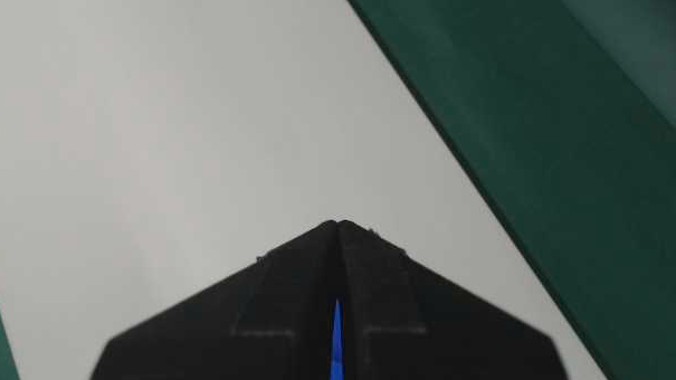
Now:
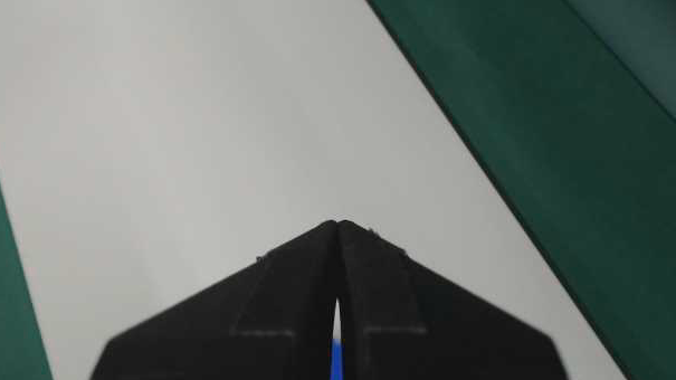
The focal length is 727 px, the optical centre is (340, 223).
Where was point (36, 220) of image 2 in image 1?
[8, 228]
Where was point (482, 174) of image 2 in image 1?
[462, 172]
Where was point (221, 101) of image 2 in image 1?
[195, 99]
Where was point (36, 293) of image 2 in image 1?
[11, 304]
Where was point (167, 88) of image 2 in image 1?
[138, 87]
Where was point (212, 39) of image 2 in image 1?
[184, 34]
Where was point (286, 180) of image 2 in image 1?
[264, 182]
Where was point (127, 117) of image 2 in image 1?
[99, 118]
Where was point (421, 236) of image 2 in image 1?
[402, 237]
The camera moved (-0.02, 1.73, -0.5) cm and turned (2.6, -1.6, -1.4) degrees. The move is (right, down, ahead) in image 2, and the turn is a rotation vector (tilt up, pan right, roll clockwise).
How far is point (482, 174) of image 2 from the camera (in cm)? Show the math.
Same point in image 1: (462, 172)
Lens distortion: small
With the camera's turn undone = (462, 172) rotated by (-2.6, 1.6, 1.4) degrees = (484, 208)
Disparity in y = 208 - 174 = 34 px
Pixels from centre = 208 - 223 = -15 px
Depth = (focal length × move down - pixels from centre × move ahead) / disparity = (727 × 1.73 - (-15) × (-0.5)) / 34 = (1257.71 - 7.5) / 34 = 1250.21 / 34 = 36.8 cm
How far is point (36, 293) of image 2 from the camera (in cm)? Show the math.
Same point in image 1: (11, 304)
Lens distortion: small
With the camera's turn undone = (11, 304) rotated by (-2.6, 1.6, 1.4) degrees = (31, 329)
Disparity in y = 329 - 293 = 36 px
Pixels from centre = 329 - 223 = 106 px
Depth = (focal length × move down - pixels from centre × move ahead) / disparity = (727 × 1.73 - 106 × (-0.5)) / 36 = (1257.71 - (-53)) / 36 = 1310.71 / 36 = 36.4 cm
